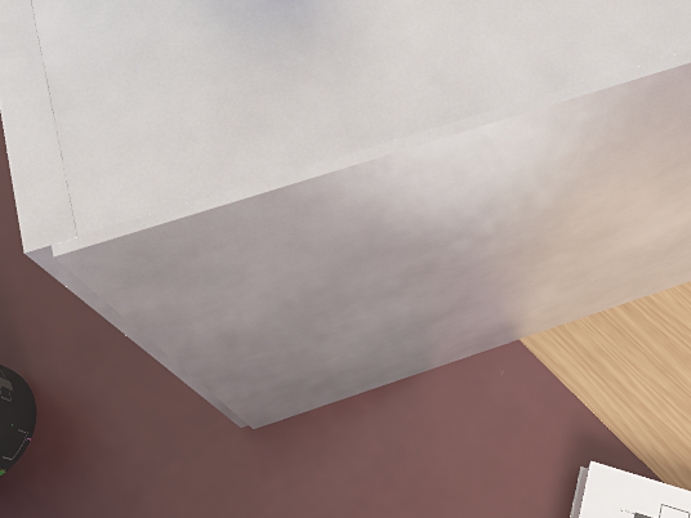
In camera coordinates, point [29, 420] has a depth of 501 millimeters.
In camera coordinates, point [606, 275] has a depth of 430 millimeters.
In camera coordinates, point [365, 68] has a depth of 237 millimeters.
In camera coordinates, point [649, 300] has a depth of 512 millimeters.
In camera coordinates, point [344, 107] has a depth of 233 millimeters.
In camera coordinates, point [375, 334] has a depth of 393 millimeters.
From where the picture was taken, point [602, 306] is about 499 millimeters away.
